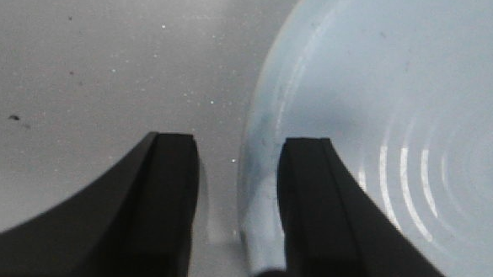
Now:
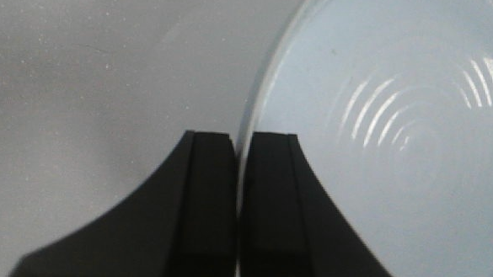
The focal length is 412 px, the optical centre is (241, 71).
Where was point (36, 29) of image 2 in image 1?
out of view
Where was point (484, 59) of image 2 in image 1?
out of view
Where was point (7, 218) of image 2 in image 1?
out of view
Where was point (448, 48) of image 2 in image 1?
out of view
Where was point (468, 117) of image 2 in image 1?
out of view
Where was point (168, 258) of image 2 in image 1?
on the gripper
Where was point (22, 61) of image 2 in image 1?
out of view
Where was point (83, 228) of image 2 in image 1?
on the gripper
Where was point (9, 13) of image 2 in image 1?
out of view
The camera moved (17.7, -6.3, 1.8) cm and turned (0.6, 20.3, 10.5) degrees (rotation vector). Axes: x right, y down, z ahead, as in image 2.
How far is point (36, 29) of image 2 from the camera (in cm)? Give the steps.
Match in image 1: out of view, so can't triangulate
Estimated depth ≈ 16.7 cm
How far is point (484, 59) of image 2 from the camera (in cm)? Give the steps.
Match in image 1: out of view, so can't triangulate
Estimated depth ≈ 17.7 cm
